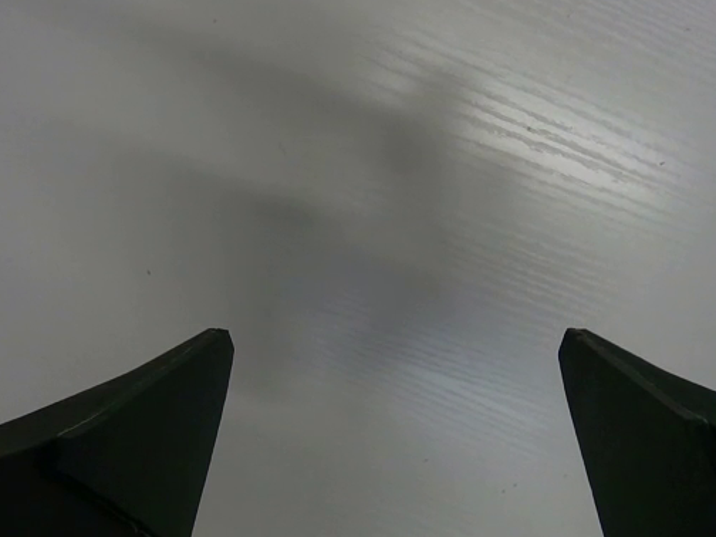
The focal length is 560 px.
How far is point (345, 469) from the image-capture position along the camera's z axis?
0.253 metres

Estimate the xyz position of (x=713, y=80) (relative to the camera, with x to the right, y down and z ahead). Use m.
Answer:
(0.130, -0.069, 0.192)

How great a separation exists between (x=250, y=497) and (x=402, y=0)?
0.730ft

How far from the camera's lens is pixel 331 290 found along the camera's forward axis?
23.1 cm

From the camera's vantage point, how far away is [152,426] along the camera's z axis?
10.6 centimetres

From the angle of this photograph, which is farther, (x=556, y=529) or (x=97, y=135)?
(x=556, y=529)

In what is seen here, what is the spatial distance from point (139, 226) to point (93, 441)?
0.161 metres

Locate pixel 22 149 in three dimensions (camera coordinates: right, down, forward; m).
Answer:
(-0.133, -0.047, 0.231)

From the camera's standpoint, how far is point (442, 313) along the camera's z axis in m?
0.228

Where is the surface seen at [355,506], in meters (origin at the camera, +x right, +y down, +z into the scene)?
(-0.001, 0.109, 0.258)

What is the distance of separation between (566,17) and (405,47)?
0.059 metres

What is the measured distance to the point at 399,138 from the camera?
21.1 centimetres

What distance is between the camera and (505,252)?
218 millimetres

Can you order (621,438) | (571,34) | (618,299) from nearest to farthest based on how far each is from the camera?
(621,438), (571,34), (618,299)

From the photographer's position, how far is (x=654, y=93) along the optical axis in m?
0.196

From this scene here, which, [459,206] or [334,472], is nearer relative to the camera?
[459,206]

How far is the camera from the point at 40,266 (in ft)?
0.800

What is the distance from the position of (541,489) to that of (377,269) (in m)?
0.125

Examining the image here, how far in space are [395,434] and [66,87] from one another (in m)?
0.193

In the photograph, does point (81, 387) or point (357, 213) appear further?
point (81, 387)

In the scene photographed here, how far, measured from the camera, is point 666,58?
0.630ft

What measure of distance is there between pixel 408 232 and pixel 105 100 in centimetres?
12.7

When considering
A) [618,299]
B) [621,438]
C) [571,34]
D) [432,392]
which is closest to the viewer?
[621,438]
